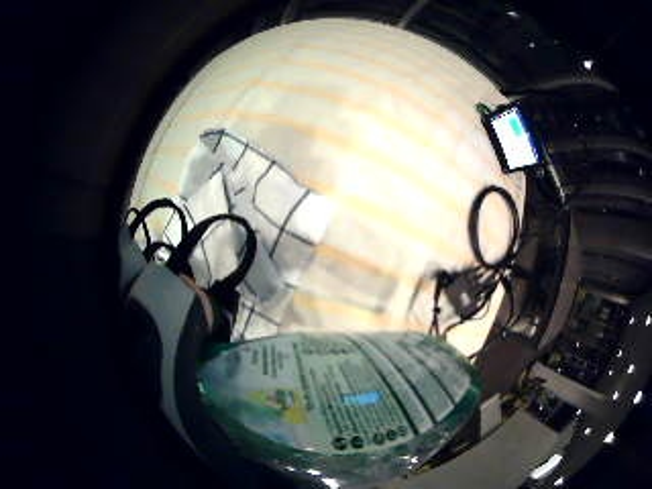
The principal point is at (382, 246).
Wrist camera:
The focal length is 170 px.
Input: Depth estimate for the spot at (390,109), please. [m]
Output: Approximately 0.180 metres.
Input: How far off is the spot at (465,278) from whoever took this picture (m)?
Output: Its depth is about 0.225 metres.
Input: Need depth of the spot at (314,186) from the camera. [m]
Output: Somewhere near 0.165 metres.
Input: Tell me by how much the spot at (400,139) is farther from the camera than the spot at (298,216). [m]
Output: It's 0.030 metres deeper.
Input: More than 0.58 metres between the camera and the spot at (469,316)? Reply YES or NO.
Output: NO
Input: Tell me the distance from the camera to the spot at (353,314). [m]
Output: The depth is 0.194 metres.
